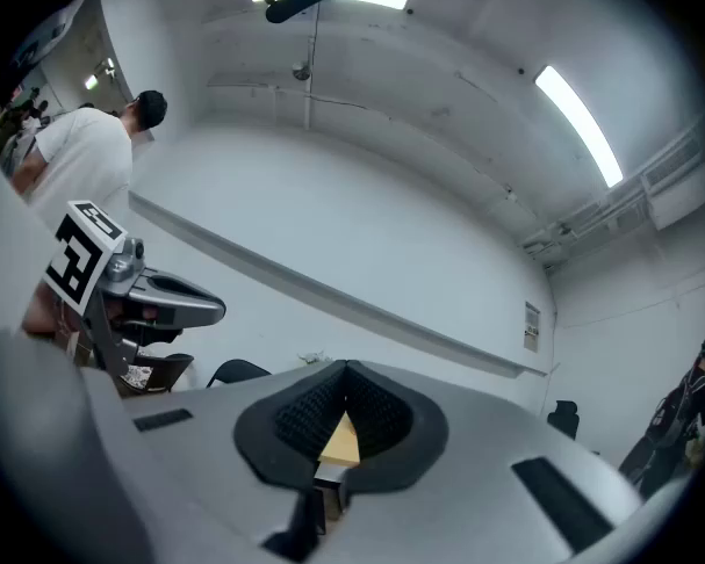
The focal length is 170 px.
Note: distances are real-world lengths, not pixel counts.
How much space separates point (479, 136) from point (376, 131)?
1083mm

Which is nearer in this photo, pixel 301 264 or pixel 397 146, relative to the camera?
pixel 301 264

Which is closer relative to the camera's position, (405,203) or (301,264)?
(301,264)

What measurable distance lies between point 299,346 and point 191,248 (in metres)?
1.24

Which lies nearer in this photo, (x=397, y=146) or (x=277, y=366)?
(x=277, y=366)

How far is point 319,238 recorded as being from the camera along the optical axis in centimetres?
125.2

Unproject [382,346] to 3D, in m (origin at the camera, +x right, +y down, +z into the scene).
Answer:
(0.232, 0.496, 1.295)

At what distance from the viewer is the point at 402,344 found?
4.368 feet

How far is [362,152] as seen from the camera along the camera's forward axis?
5.495 ft

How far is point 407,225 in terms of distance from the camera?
1.48m

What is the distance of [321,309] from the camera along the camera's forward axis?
1273mm

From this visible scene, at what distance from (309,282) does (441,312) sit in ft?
3.51

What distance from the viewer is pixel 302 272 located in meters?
1.15

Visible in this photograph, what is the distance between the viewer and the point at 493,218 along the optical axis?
1.86 meters

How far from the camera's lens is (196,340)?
99.0 centimetres

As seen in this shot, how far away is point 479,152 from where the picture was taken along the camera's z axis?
1.39 m

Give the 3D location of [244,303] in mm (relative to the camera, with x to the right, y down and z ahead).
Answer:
(-789, 160, 1156)

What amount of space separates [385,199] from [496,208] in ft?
4.83

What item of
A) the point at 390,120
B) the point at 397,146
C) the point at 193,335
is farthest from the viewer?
the point at 397,146

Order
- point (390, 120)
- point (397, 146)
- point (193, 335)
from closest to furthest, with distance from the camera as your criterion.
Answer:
point (193, 335)
point (390, 120)
point (397, 146)

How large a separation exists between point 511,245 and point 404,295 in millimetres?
1944

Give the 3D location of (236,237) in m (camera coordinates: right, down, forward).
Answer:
(-0.844, -0.323, 1.111)

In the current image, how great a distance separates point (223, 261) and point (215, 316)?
4.546ft
